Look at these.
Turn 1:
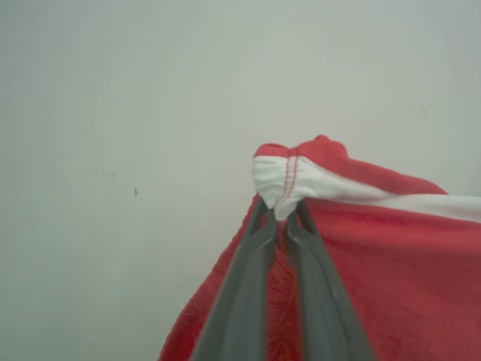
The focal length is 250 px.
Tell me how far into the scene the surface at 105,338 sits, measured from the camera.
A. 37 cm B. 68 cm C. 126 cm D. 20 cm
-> A
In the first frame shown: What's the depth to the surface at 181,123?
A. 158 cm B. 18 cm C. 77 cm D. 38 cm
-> D
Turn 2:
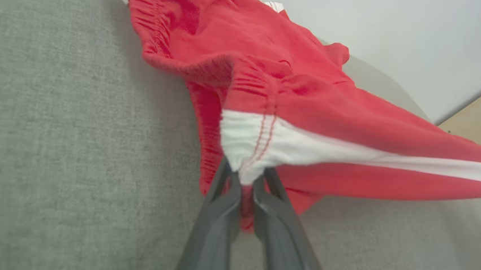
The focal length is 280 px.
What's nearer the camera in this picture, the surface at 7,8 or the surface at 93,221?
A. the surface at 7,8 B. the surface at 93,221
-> B
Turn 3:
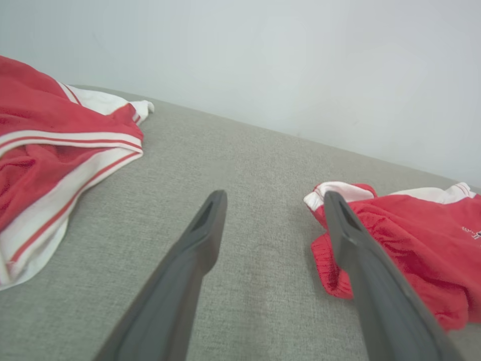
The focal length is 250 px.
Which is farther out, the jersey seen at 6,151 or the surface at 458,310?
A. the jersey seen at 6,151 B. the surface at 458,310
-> A
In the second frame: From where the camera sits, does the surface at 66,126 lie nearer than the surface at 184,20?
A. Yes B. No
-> A
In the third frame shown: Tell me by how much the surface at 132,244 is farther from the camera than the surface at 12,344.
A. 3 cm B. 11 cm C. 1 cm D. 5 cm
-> D
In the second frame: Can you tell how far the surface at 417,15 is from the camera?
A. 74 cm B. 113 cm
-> A
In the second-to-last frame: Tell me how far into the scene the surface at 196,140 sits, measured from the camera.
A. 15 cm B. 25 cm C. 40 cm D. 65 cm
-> A
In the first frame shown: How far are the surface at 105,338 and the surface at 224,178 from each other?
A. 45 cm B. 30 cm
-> B
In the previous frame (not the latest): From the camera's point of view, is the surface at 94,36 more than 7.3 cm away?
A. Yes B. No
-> A
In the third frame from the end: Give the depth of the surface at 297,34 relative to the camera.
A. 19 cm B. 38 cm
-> B
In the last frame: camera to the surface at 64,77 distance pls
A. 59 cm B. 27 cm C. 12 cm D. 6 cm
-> A
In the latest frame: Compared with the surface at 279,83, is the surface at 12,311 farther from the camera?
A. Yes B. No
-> B
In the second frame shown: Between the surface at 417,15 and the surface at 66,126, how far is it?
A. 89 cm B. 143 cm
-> A
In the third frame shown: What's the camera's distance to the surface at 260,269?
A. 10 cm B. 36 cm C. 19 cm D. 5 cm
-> C
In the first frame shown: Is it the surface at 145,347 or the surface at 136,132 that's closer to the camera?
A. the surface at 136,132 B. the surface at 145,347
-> A
